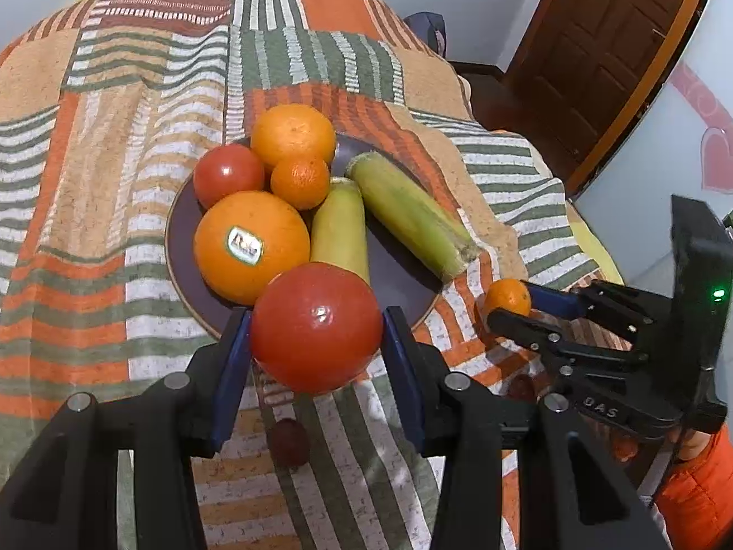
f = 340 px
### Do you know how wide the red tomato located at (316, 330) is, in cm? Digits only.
4

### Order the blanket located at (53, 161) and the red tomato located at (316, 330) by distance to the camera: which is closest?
red tomato

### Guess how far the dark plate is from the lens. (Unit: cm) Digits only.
22

